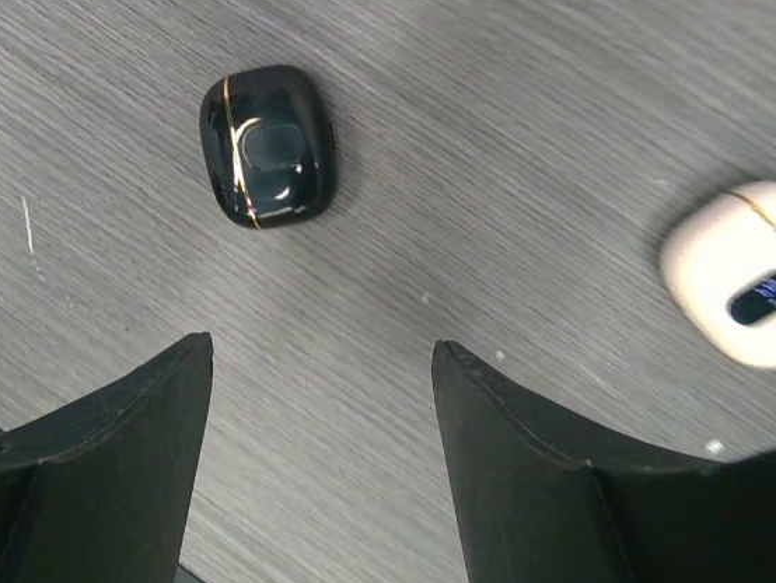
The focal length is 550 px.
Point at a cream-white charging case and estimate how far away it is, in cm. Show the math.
Location: (717, 258)
Edge pixels: (717, 198), (717, 346)
Apparent size = 346 − 198 = 148 px
Real size ≈ 4.5 cm
Depth = focal length × real size ÷ apparent size = 550 × 4.5 ÷ 148 = 16.7 cm
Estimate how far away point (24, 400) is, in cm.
25.5
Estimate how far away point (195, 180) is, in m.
0.210
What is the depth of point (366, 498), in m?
0.227
